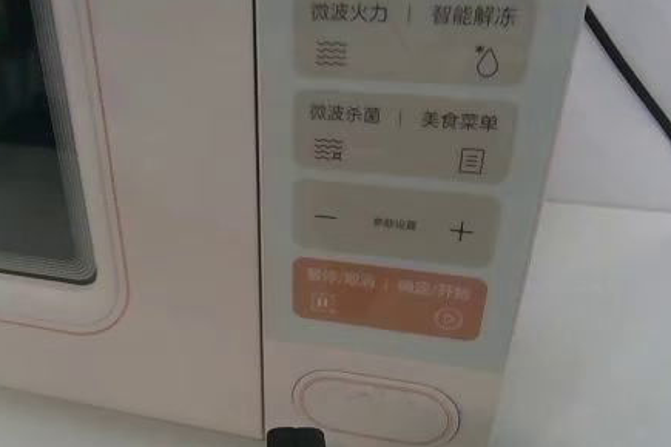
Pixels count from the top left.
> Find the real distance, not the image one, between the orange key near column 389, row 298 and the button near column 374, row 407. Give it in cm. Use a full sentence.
The estimated distance from the button to the orange key is 4.6cm.
